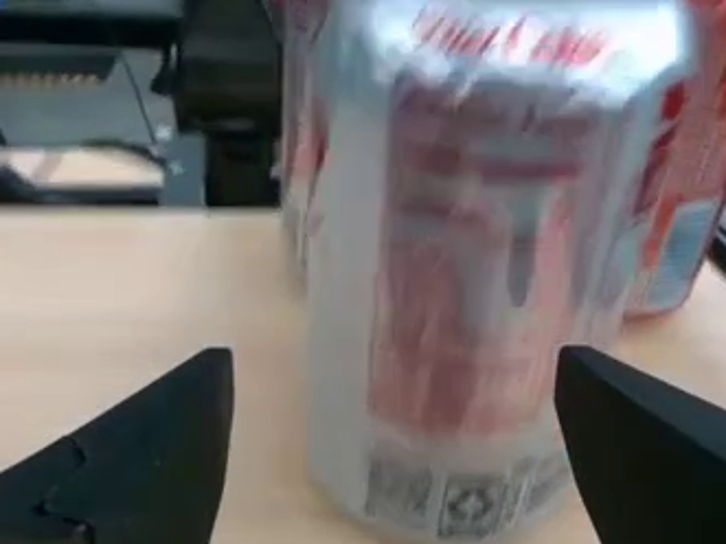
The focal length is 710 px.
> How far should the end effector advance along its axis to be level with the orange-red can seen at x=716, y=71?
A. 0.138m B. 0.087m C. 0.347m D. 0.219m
B. 0.087m
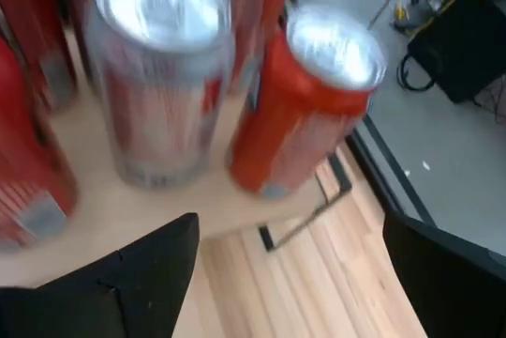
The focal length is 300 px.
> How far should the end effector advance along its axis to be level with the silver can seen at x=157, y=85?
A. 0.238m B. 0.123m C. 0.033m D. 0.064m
C. 0.033m
